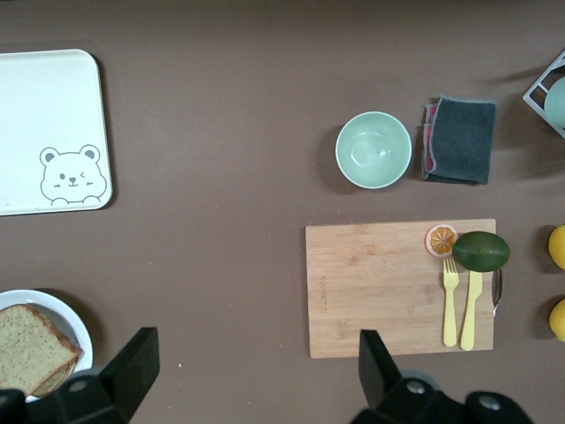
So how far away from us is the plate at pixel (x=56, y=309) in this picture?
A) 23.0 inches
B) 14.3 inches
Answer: A) 23.0 inches
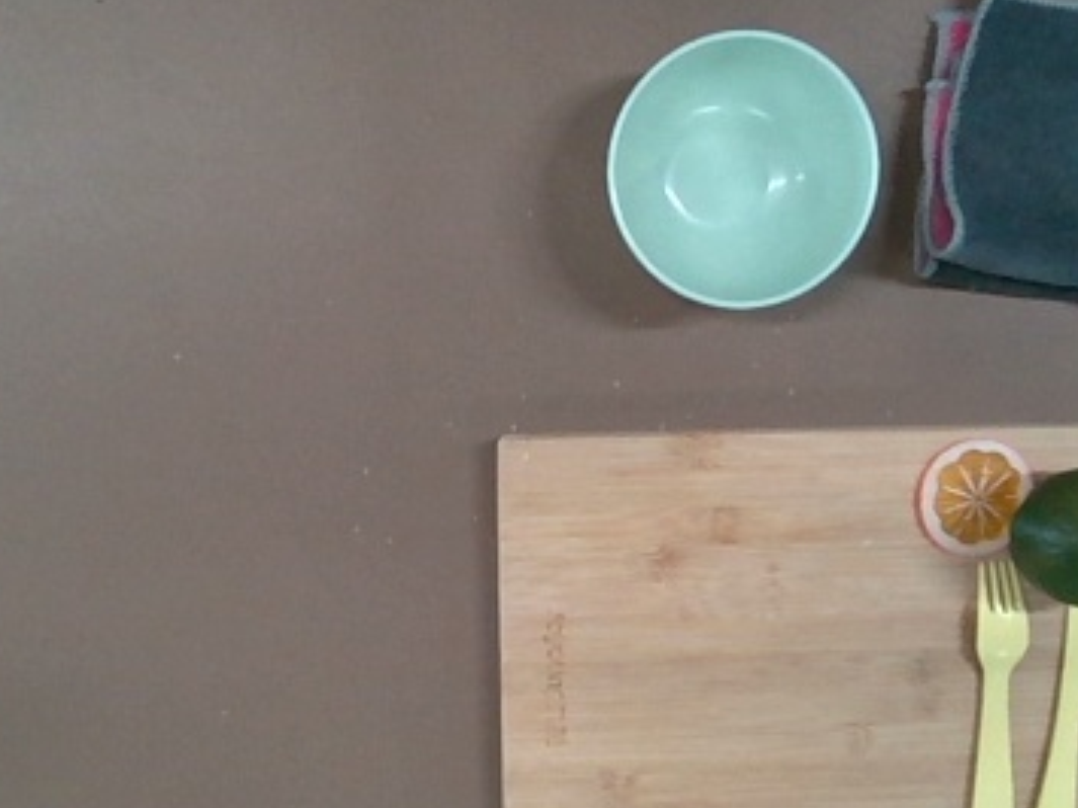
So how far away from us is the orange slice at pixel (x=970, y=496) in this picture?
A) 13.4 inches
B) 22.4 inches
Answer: B) 22.4 inches
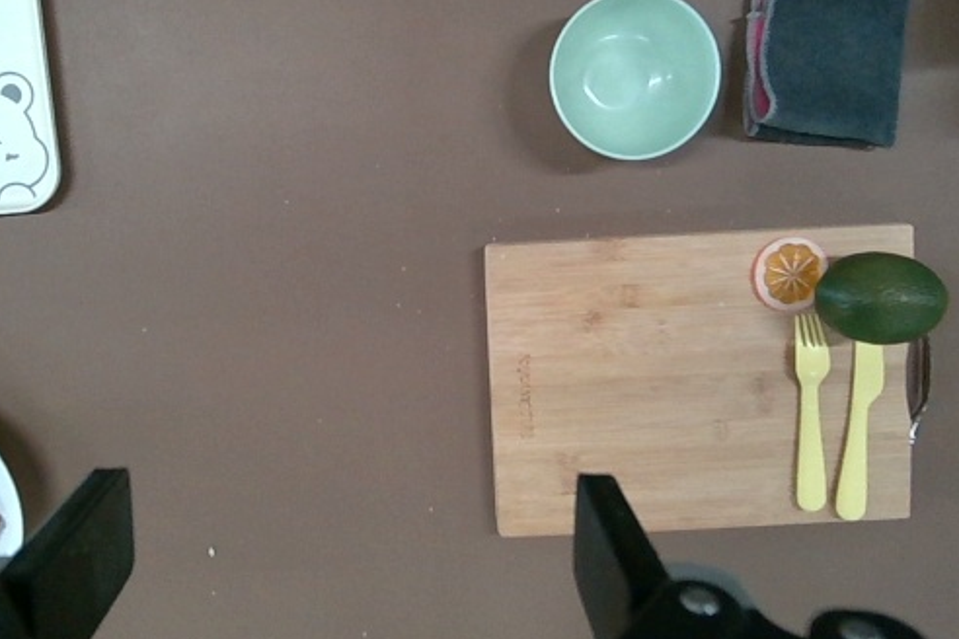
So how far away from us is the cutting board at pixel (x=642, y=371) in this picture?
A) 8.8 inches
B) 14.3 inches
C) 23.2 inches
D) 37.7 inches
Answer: C) 23.2 inches
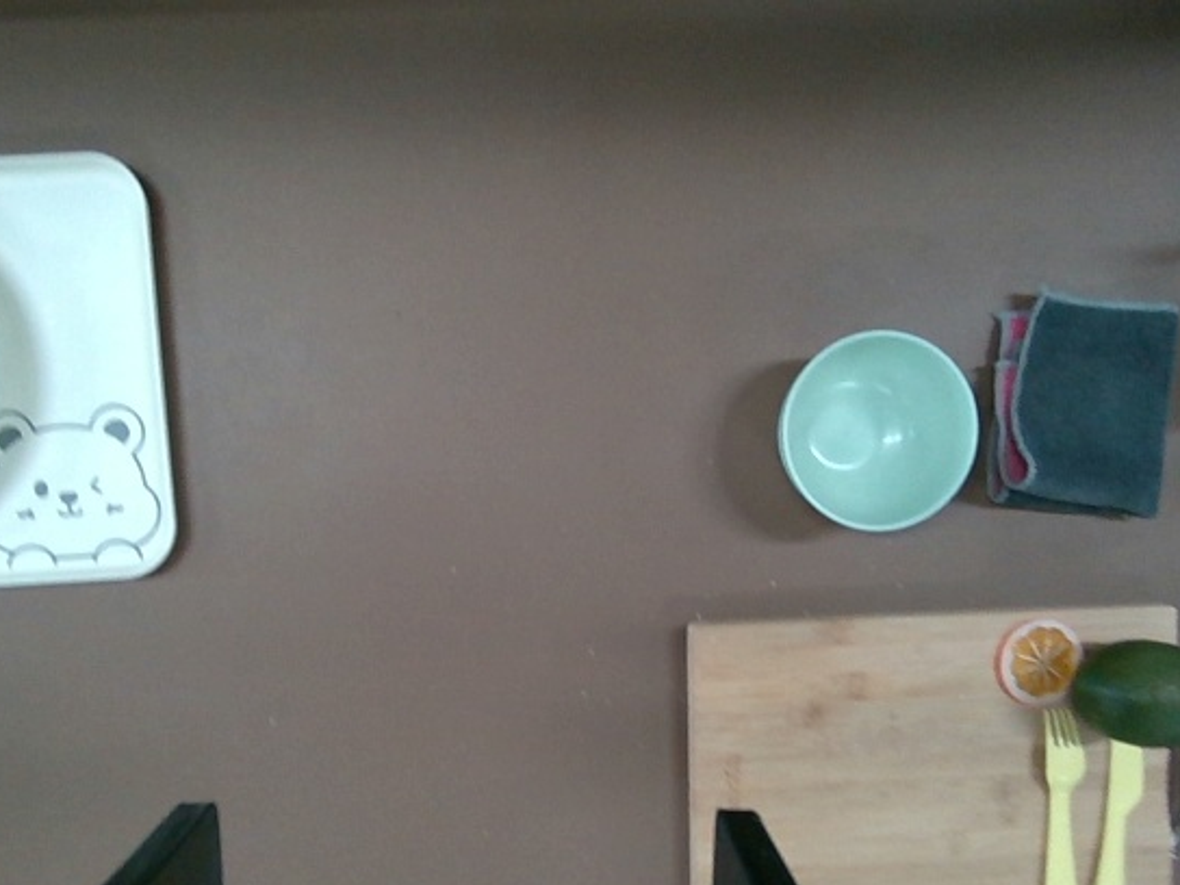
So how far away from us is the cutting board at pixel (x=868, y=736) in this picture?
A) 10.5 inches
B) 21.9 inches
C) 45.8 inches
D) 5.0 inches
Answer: B) 21.9 inches
